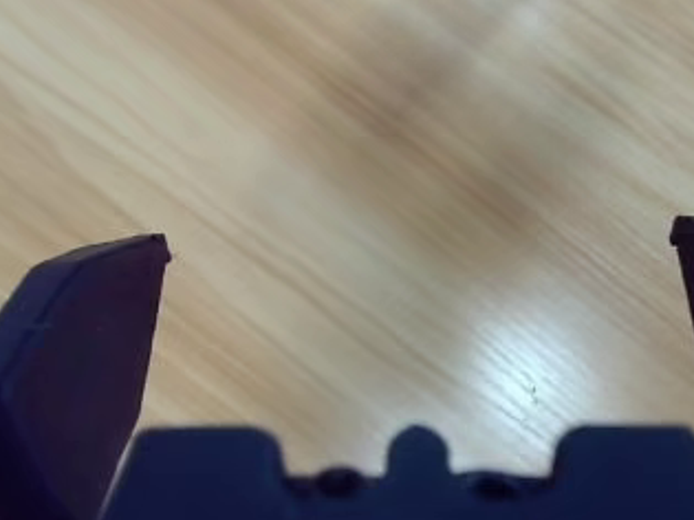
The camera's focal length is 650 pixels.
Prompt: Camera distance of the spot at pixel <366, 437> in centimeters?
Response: Maybe 30.1cm.

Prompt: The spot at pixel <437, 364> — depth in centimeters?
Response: Roughly 29.5cm.

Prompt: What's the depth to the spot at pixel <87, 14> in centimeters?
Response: Roughly 32.3cm.

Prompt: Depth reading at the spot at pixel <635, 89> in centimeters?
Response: Maybe 28.1cm.

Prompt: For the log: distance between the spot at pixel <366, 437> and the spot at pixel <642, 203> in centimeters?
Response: Roughly 16.4cm.

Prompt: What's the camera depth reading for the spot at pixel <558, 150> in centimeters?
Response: It's 28.7cm away.

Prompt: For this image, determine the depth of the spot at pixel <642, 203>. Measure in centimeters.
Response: Roughly 28.1cm.

